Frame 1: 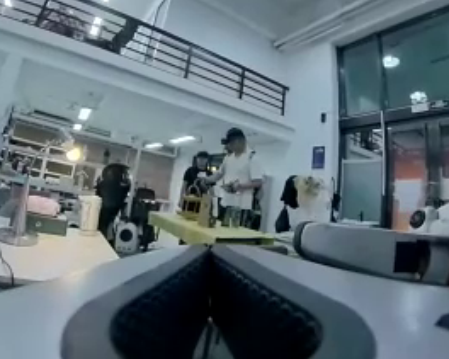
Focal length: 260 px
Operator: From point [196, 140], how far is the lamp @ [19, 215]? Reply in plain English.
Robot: Roughly 5.77 m.
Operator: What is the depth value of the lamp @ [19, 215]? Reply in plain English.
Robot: About 0.77 m from the camera.
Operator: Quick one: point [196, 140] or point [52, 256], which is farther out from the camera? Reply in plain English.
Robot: Point [196, 140] is further.
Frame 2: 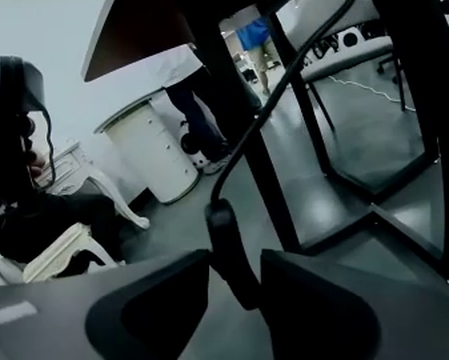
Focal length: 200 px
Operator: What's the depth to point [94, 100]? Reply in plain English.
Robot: 1.57 m or so.
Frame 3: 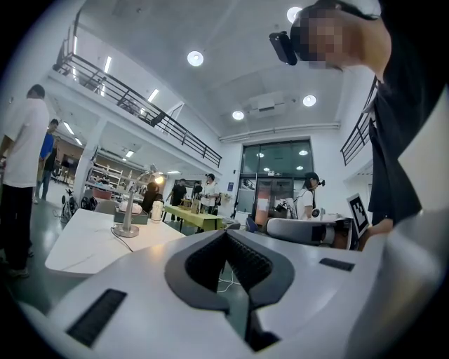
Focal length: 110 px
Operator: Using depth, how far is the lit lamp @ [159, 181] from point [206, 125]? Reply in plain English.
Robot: Roughly 5.37 m in a straight line.
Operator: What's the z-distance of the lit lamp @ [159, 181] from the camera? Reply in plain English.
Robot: It's about 0.64 m away.
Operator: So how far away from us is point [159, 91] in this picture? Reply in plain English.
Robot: Maybe 3.71 m.
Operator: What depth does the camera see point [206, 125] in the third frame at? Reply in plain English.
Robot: It's 5.16 m away.
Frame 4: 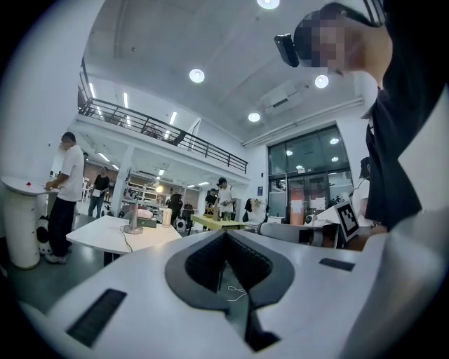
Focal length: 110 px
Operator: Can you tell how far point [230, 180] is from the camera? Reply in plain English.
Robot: I'd estimate 5.02 m.
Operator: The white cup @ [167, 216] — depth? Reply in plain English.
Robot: Maybe 0.93 m.
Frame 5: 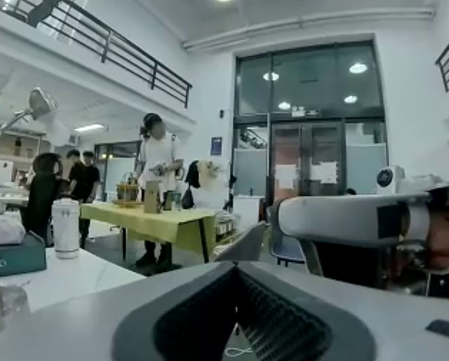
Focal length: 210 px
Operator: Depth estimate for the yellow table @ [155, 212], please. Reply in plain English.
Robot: 1.76 m or so.
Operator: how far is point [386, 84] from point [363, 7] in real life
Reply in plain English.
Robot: Looks like 1.83 m.
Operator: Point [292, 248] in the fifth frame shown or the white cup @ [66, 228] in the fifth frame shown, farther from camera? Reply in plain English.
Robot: Point [292, 248] in the fifth frame shown, it's more distant.
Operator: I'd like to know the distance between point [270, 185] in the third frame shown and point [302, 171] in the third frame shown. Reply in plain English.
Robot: They're about 1.58 m apart.
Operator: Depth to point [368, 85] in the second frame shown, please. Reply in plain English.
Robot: Somewhere near 1.26 m.
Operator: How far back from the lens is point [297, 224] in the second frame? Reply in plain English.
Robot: It's roughly 0.75 m from the lens.
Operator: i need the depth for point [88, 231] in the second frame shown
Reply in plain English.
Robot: 0.91 m.
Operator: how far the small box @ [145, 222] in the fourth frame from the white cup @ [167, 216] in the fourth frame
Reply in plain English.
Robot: The distance is about 0.21 m.
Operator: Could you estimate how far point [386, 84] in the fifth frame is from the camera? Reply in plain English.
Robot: That's 3.51 m.
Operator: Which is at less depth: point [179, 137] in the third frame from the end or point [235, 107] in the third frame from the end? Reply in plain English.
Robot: Closer: point [179, 137] in the third frame from the end
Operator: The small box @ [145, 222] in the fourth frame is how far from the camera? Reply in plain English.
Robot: 0.77 m, roughly.
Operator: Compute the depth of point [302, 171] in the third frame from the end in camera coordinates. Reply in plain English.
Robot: Roughly 4.03 m.
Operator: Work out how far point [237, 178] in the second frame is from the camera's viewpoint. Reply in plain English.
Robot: Around 1.31 m.
